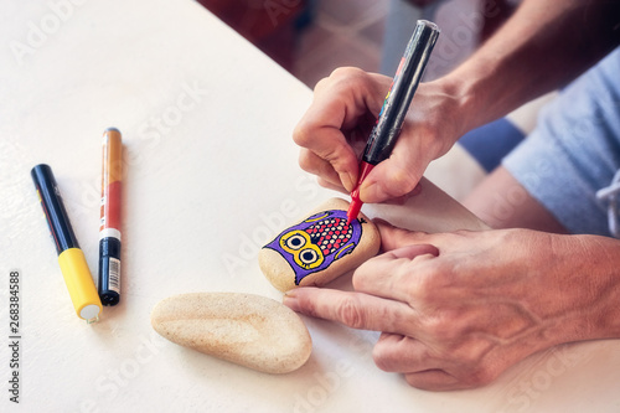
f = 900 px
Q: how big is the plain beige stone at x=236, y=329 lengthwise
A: I'd say 4.2 in.
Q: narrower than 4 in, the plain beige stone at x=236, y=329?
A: yep
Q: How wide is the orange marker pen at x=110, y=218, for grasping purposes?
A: About 0.5 in, judging by the image.
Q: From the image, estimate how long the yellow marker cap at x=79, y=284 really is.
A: close to 2.0 in
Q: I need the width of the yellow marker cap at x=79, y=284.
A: 0.7 in
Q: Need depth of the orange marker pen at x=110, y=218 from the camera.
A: The camera is 25.2 in from the orange marker pen at x=110, y=218.
